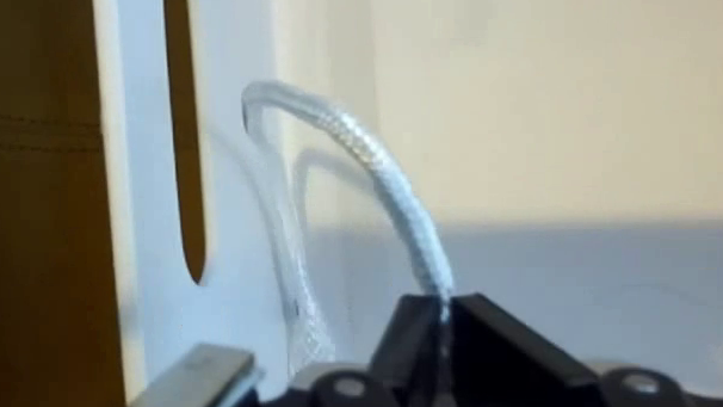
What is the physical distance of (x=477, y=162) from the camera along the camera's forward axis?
1.149 ft

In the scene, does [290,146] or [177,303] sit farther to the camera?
[290,146]

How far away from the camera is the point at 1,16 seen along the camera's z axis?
0.301 meters

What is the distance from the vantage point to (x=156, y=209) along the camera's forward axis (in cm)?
22.9

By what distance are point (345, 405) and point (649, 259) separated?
248 millimetres

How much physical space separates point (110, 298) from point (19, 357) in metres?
0.053

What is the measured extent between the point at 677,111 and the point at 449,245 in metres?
0.098

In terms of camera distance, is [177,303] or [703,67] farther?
[703,67]

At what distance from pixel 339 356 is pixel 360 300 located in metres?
0.025

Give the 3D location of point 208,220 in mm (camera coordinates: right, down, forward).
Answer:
(-50, 5, 280)

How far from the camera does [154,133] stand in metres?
0.232

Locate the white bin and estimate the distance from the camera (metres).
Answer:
(573, 104), 0.346 metres

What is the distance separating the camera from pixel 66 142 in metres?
0.335

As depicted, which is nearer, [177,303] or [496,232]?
[177,303]

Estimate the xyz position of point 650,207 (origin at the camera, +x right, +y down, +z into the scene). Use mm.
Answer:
(109, 2, 342)

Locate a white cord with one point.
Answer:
(413, 222)

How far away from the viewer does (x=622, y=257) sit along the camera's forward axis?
34.3 centimetres

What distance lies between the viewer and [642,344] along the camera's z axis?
1.116ft

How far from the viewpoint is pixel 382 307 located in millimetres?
355
